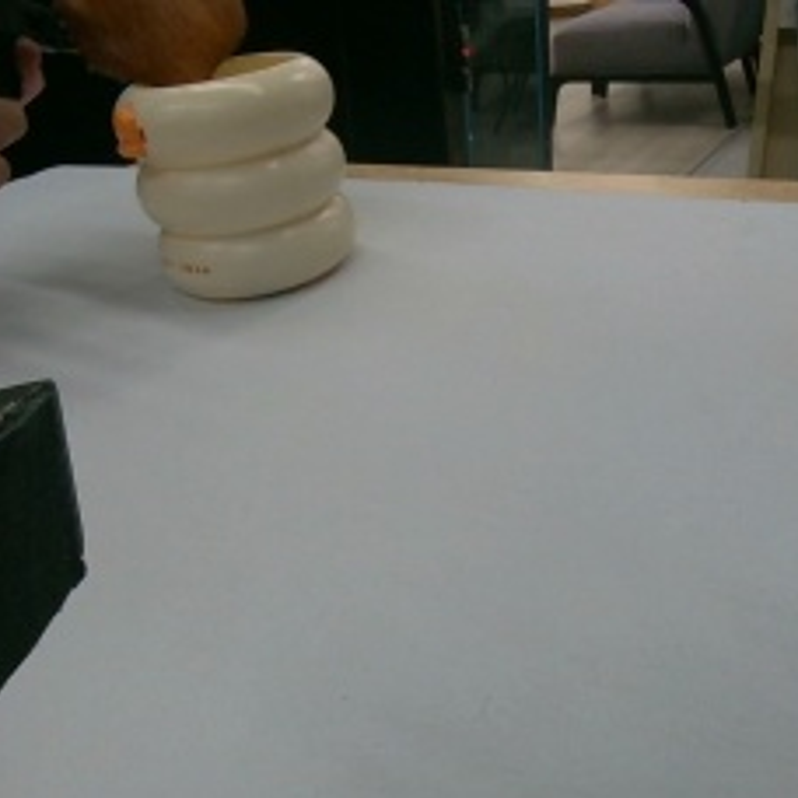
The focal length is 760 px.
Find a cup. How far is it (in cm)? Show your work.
Location: (243, 173)
Edge pixels: (214, 74), (278, 292)
Size in pixels = √((278 − 214)² + (292 − 74)²) = 227 px
Actual size ≈ 9.8 cm
Distance from the camera = focal length × actual size ÷ size in pixels = 760 × 9.8 ÷ 227 = 32.8 cm
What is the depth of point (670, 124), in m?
3.288
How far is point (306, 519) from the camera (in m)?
0.229
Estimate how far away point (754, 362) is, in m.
0.266
